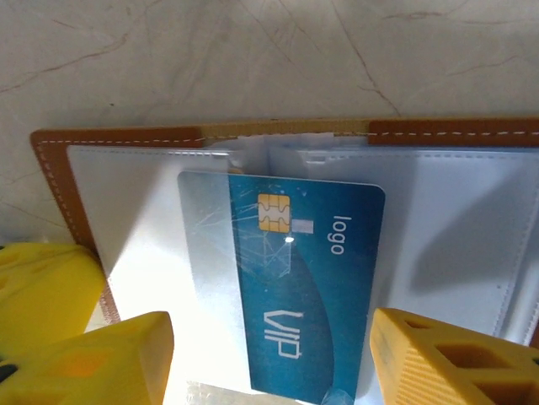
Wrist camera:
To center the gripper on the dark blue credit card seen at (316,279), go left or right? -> right
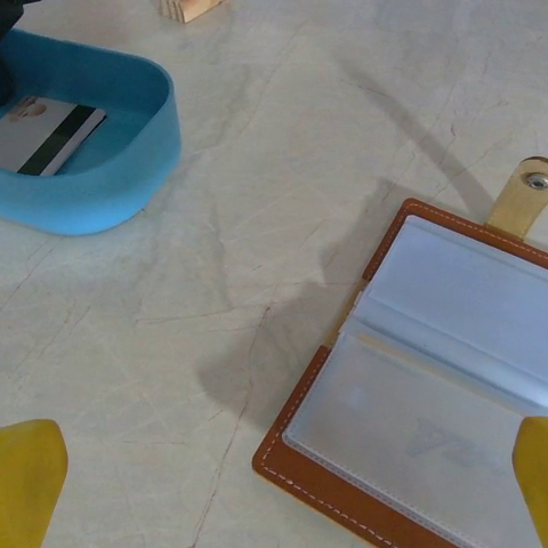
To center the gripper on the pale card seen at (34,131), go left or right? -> left
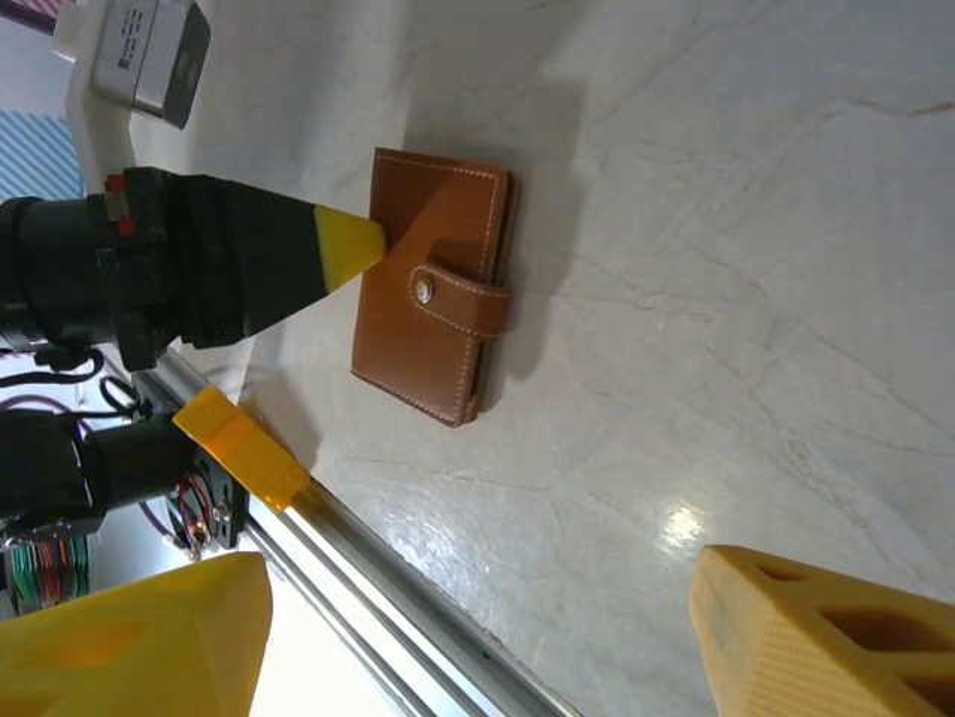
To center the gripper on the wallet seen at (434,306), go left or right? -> left
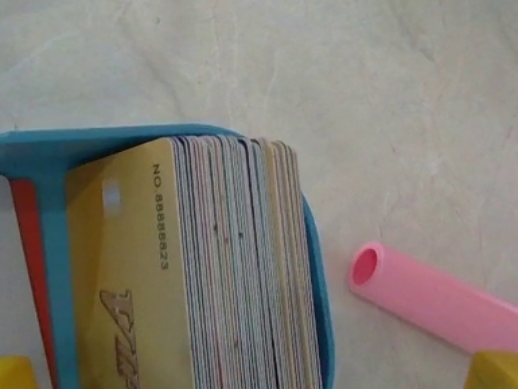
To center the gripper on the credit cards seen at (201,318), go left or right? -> left
